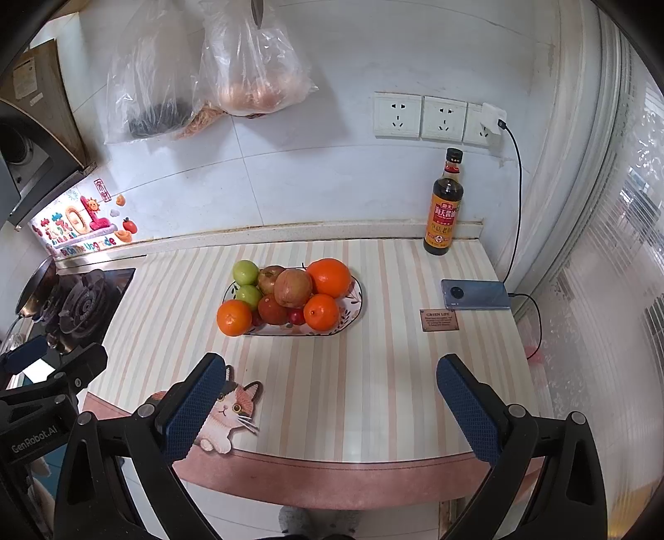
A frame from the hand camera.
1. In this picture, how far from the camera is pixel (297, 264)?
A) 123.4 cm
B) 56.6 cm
B
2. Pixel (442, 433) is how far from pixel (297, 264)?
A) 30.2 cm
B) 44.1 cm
B
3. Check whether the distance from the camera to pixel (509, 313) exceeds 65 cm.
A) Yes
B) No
B
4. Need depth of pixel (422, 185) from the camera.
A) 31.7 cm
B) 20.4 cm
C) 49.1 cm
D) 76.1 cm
C
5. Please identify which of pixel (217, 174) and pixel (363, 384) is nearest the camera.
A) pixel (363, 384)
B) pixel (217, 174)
A
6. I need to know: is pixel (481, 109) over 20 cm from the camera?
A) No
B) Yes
B
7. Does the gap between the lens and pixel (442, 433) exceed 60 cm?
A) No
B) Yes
A
